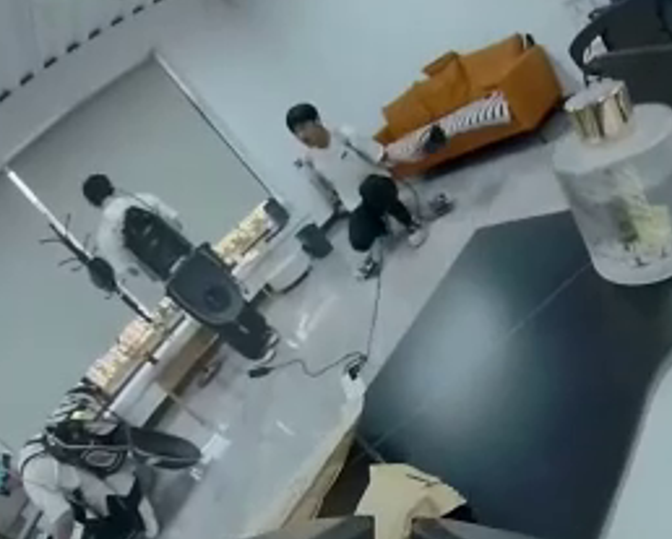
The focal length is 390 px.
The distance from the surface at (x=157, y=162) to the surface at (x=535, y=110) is 318 cm.
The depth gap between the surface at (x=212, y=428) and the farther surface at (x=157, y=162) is 122 cm.
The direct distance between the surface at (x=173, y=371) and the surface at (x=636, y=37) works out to 328 cm.
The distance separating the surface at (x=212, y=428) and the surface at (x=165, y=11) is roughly 376 cm.
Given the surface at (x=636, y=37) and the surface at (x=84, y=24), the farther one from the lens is the surface at (x=84, y=24).
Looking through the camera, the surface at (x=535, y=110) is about 233 cm away.
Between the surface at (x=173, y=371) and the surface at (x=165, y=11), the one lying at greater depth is the surface at (x=165, y=11).
